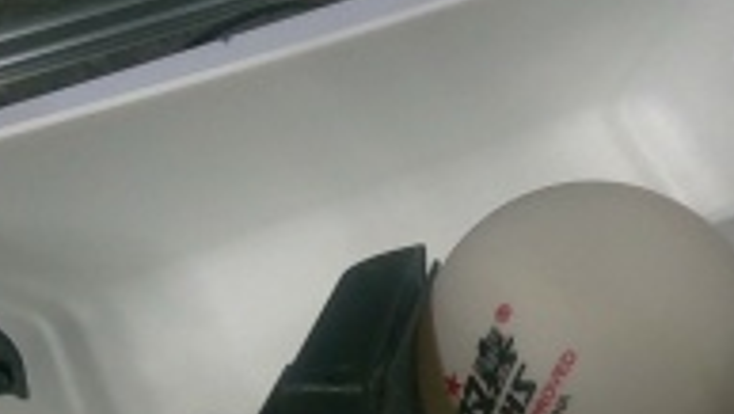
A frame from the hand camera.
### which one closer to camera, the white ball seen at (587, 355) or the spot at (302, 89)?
the white ball seen at (587, 355)

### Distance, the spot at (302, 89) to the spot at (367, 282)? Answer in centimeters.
16cm

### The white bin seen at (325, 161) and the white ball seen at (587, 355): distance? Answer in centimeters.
22cm

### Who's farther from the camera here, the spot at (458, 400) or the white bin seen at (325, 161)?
the white bin seen at (325, 161)

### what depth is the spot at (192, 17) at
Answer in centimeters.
123cm

